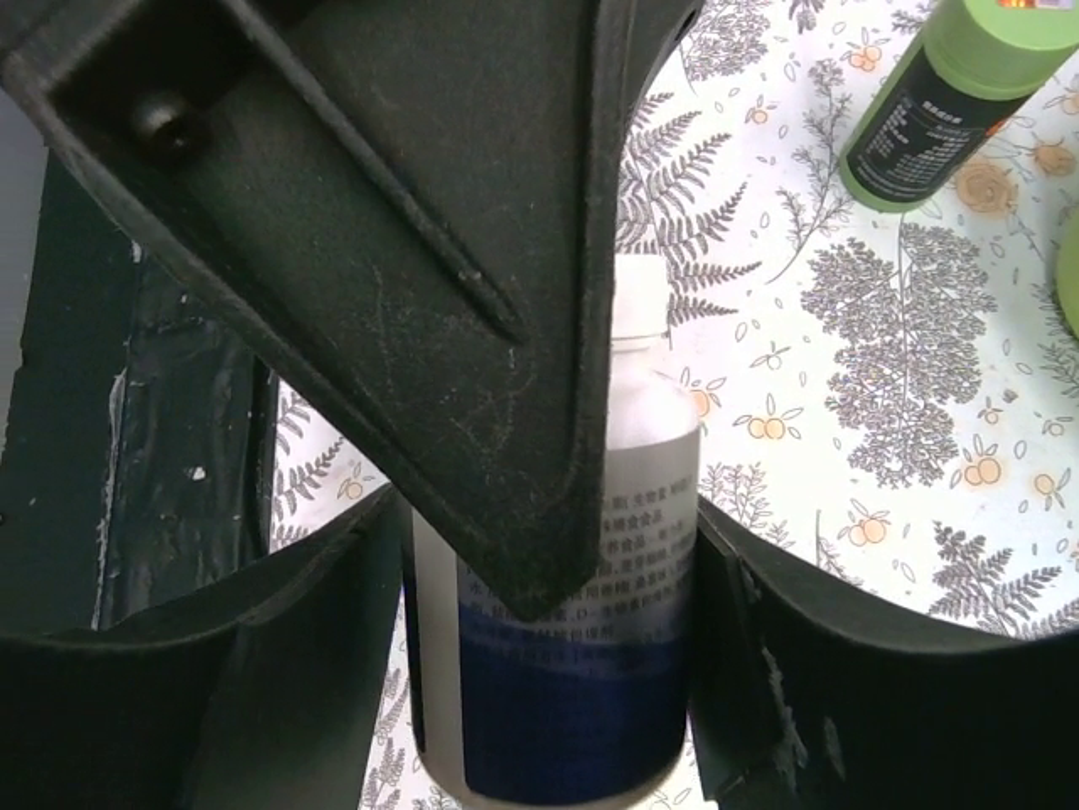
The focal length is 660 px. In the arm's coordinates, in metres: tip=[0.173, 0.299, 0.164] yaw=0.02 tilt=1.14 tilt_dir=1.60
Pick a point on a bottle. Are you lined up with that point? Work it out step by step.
Bottle: pixel (980, 58)
Going straight down, the gripper lands at: (533, 497)
Gap right in the picture ≈ 0.154 m
Gap up in the picture ≈ 0.160 m
Picture right, in the arm's axes = (cos(yaw), sin(yaw)) = (cos(0.02), sin(0.02)) = (1.000, 0.020)
Picture up, in the arm's axes = (-sin(yaw), cos(yaw)) = (-0.020, 1.000)
Move = gap right × picture right + gap up × picture up = 0.154 × (1.000, 0.020) + 0.160 × (-0.020, 1.000) = (0.151, 0.163) m
Target = tip + move = (0.173, 0.299) + (0.151, 0.163) = (0.324, 0.462) m
Distance to move = √(0.151² + 0.163²) = 0.222 m
Lined up (within 0.02 m)? 0.222 ≥ 0.02, so no
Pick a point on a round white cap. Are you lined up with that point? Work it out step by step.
Round white cap: pixel (643, 291)
Going straight down, the gripper lands at: (533, 497)
Gap right in the picture ≈ 0.017 m
Gap up in the picture ≈ 0.022 m
Picture right, in the arm's axes = (cos(yaw), sin(yaw)) = (cos(0.02), sin(0.02)) = (1.000, 0.020)
Picture up, in the arm's axes = (-sin(yaw), cos(yaw)) = (-0.020, 1.000)
Move = gap right × picture right + gap up × picture up = 0.017 × (1.000, 0.020) + 0.022 × (-0.020, 1.000) = (0.017, 0.022) m
Target = tip + move = (0.173, 0.299) + (0.017, 0.022) = (0.190, 0.321) m
Distance to move = √(0.017² + 0.022²) = 0.028 m
Lined up (within 0.02 m)? 0.028 ≥ 0.02, so no
